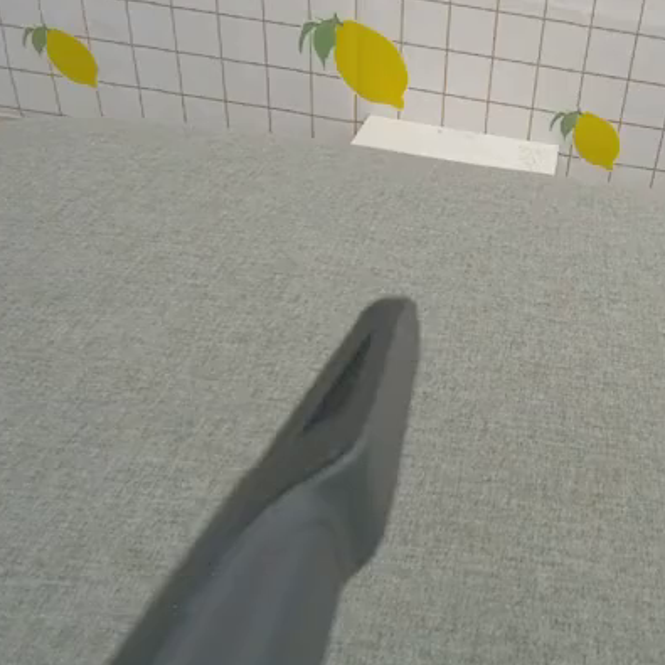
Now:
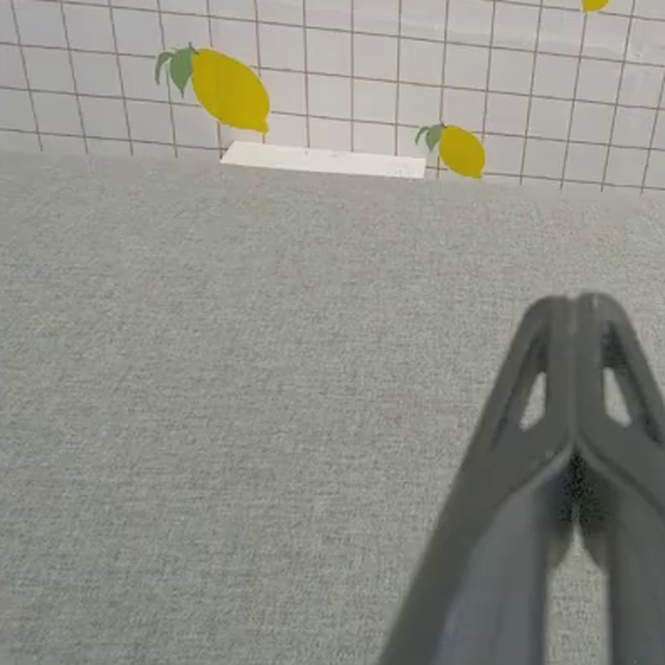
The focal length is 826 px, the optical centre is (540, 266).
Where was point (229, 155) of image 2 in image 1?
[366, 130]
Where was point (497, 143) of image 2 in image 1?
[633, 135]
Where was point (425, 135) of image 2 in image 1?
[559, 121]
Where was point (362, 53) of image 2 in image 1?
[505, 33]
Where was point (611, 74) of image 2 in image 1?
out of view
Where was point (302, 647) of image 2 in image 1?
out of view
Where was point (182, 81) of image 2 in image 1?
[324, 52]
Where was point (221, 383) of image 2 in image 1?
[415, 411]
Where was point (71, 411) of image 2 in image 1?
[262, 431]
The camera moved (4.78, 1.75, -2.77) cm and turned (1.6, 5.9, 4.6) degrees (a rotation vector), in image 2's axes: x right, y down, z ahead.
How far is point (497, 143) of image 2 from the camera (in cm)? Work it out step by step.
Same point in image 1: (633, 135)
Lens distortion: small
Corrected for the turn = (633, 135) rotated by (-1.6, -5.9, -4.6) degrees = (538, 156)
Disparity in x = 538 − 497 = 41 px
Pixels from centre = 538 − 540 = -2 px
Depth = (focal length × move right − pixels from centre × move ahead) ÷ disparity = (826 × 4.78 − (-2) × (-2.77)) ÷ 41 = (3948.28 − 5.54) ÷ 41 = 3942.74 ÷ 41 = 96.2 cm
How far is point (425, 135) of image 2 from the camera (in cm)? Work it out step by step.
Same point in image 1: (559, 121)
Lens distortion: small
Corrected for the turn = (559, 121) rotated by (-1.6, -5.9, -4.6) degrees = (463, 147)
Disparity in x = 463 − 425 = 38 px
Pixels from centre = 463 − 540 = -77 px
Depth = (focal length × move right − pixels from centre × move ahead) ÷ disparity = (826 × 4.78 − (-77) × (-2.77)) ÷ 38 = (3948.28 − 213.29) ÷ 38 = 3734.99 ÷ 38 = 98.3 cm
